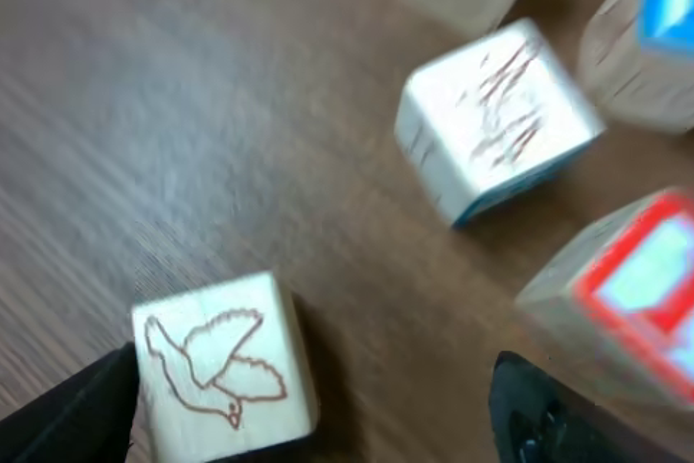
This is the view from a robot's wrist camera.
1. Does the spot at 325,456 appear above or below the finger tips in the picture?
below
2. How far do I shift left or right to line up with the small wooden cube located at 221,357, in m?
left: 0.018m
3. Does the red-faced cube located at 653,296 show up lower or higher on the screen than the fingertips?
higher
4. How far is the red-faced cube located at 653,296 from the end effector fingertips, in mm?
68mm
